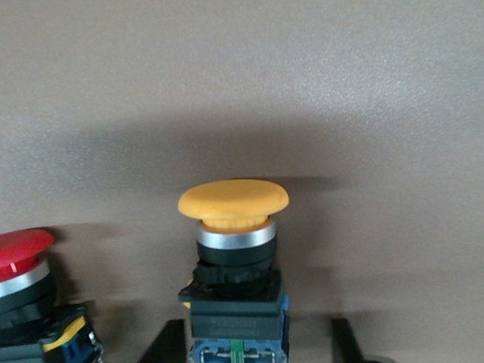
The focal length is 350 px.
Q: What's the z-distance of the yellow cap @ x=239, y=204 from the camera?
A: From the viewpoint of this photo, the yellow cap @ x=239, y=204 is 12.3 centimeters away.
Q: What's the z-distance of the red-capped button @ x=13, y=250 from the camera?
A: From the viewpoint of this photo, the red-capped button @ x=13, y=250 is 13.4 centimeters away.
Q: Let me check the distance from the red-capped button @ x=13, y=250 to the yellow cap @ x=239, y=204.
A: The distance from the red-capped button @ x=13, y=250 to the yellow cap @ x=239, y=204 is 9.1 centimeters.
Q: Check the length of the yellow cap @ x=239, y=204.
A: In the real world, the longest dimension of the yellow cap @ x=239, y=204 is about 3.9 centimeters.
